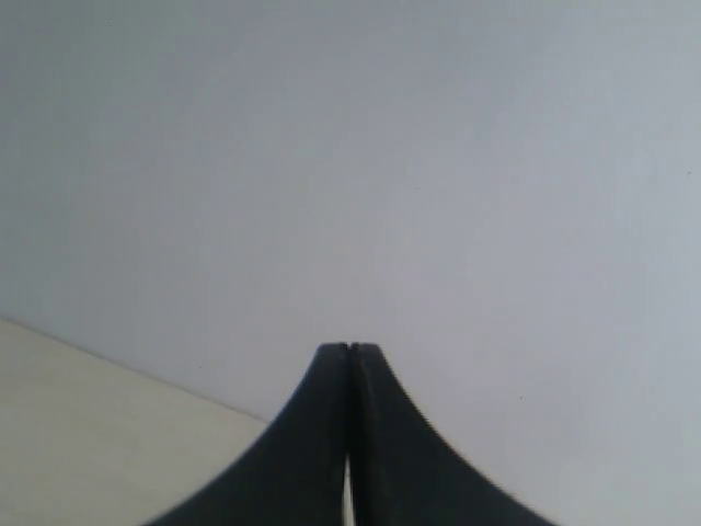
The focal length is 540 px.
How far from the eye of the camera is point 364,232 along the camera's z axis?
65.0cm

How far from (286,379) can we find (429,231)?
261 millimetres

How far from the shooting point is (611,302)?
0.677 meters

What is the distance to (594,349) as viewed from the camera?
27.26 inches

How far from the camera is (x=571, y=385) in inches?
27.76

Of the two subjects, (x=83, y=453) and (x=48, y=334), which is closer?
(x=83, y=453)

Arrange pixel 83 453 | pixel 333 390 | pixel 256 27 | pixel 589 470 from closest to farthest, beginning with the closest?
pixel 333 390 → pixel 83 453 → pixel 256 27 → pixel 589 470

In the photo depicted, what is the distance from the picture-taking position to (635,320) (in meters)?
0.684

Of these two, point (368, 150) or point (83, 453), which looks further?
point (368, 150)

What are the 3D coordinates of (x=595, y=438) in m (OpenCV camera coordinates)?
(0.329, 0.267, 0.727)

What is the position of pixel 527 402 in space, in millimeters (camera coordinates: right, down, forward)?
(234, 214, 709)

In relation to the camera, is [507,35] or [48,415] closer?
[48,415]

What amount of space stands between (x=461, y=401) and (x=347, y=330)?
179mm

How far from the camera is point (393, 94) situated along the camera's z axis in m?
0.610

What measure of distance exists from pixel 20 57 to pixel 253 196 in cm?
29.0

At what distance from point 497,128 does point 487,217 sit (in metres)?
0.104

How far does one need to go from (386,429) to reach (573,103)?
61.6 cm

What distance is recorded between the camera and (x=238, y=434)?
2.111 feet

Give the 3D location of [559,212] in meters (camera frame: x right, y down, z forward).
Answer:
(0.251, -0.032, 0.645)

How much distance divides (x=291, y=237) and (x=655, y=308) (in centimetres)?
46.1

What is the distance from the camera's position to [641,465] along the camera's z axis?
2.428ft

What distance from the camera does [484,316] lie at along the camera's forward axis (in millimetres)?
677

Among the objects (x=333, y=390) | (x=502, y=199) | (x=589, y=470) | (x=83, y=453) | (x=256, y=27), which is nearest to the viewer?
(x=333, y=390)
